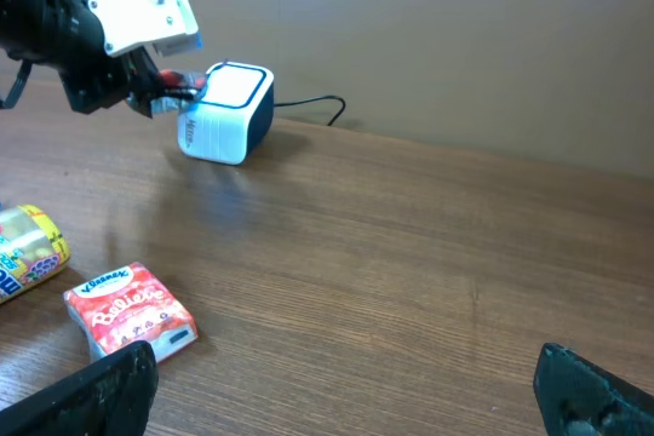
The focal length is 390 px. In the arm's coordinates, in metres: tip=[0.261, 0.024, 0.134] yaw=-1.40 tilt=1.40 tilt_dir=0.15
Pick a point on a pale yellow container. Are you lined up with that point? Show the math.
Pale yellow container: at (15, 244)
Spot straight below the gripper: below the image
Offset right in the image ≈ -0.217 m
Offset up in the image ≈ 0.148 m
Image right, in the arm's axes = (cos(yaw), sin(yaw)) = (cos(-1.40), sin(-1.40)) = (0.170, -0.985)
Image up, in the arm's axes = (-sin(yaw), cos(yaw)) = (0.985, 0.170)
Move = offset right * image right + offset up * image up = -0.217 * (0.170, -0.985) + 0.148 * (0.985, 0.170) = (0.109, 0.239) m
New position = tip + move = (0.261, 0.024) + (0.109, 0.239) = (0.370, 0.263) m
Distance to move = sqrt(0.109^2 + 0.239^2) = 0.263 m
Lined up (within 0.02 m)? 0.263 >= 0.02, so no
